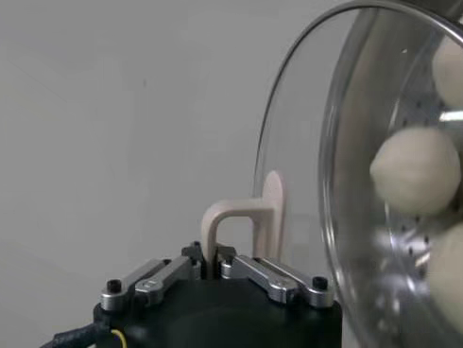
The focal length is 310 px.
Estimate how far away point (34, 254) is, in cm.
56.0
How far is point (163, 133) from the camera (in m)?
0.523
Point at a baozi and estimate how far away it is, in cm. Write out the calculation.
Location: (415, 169)
Endpoints: (397, 211), (437, 130)
Apparent size = √((437 − 397)² + (211 − 130)²) = 90 px
True size ≈ 7.8 cm
Depth = focal length × true size ÷ apparent size = 310 × 7.8 ÷ 90 = 26.9 cm
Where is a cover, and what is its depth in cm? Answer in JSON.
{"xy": [301, 151], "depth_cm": 51.4}
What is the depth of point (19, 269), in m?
0.564
